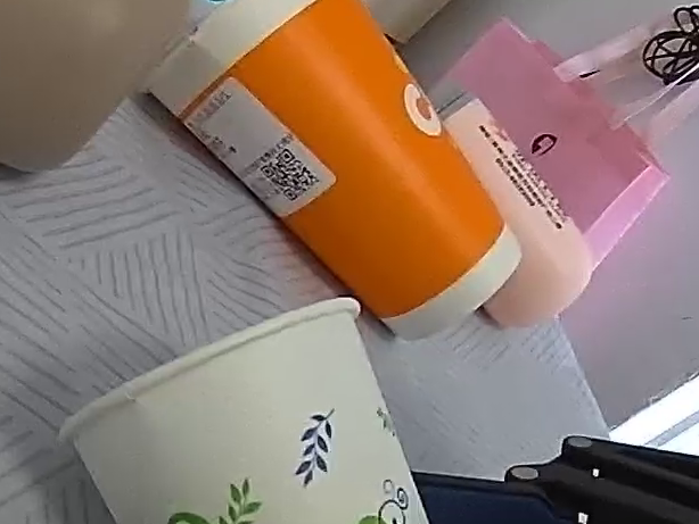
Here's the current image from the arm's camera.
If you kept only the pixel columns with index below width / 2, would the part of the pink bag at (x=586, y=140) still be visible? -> No.
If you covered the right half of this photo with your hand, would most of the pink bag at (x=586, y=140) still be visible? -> No.
